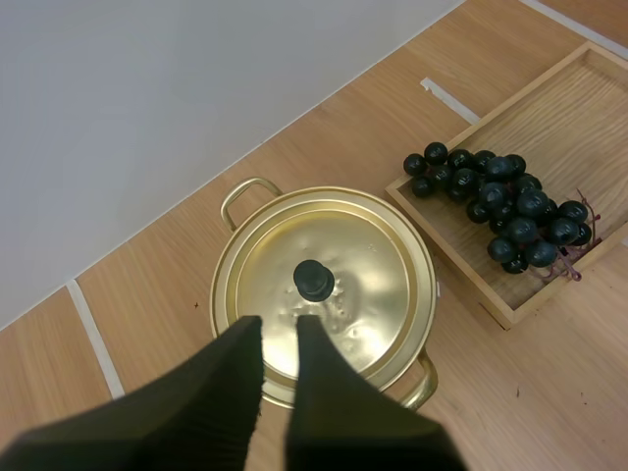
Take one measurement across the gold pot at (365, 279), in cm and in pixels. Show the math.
Real size ≈ 17.0 cm
Opposite edges: (211, 291), (436, 294)
Size in pixels = √((436 − 211)² + (294 − 291)²) = 225 px
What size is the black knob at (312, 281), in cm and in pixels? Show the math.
Real size ≈ 2.5 cm
Opposite edges: (302, 295), (324, 266)
Size in pixels = √((324 − 302)² + (295 − 266)²) = 36 px
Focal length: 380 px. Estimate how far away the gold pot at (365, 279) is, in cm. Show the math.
Depth = focal length × real size ÷ size in pixels = 380 × 17.0 ÷ 225 = 28.7 cm
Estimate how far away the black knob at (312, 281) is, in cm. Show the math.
Depth = focal length × real size ÷ size in pixels = 380 × 2.5 ÷ 36 = 26.4 cm
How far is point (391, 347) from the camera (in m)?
0.26
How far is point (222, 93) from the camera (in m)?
0.36
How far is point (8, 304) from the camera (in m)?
0.39
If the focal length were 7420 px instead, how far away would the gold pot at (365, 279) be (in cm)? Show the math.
Depth = focal length × real size ÷ size in pixels = 7420 × 17.0 ÷ 225 = 560.6 cm
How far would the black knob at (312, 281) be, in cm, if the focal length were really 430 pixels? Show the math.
Depth = focal length × real size ÷ size in pixels = 430 × 2.5 ÷ 36 = 29.9 cm
